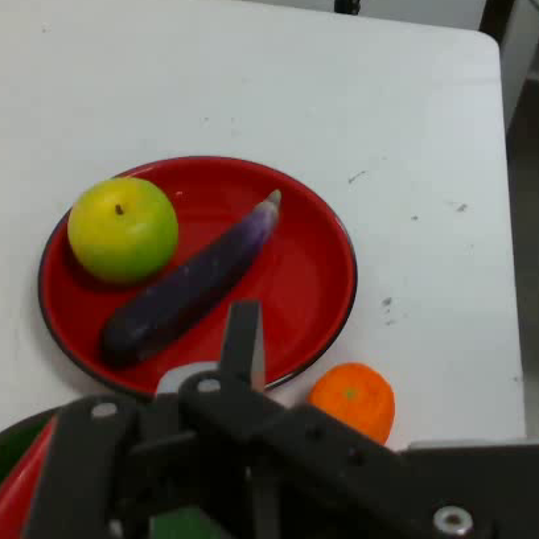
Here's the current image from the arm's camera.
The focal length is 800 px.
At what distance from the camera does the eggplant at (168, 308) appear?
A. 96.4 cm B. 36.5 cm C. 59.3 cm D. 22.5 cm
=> C
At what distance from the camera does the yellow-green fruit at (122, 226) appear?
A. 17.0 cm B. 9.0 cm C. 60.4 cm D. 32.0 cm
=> C
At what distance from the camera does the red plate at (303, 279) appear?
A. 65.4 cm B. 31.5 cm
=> A
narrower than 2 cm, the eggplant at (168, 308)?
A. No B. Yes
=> A
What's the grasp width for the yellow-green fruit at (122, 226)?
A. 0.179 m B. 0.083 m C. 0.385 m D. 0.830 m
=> B
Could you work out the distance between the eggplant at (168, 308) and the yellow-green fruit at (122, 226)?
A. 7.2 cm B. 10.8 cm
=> A
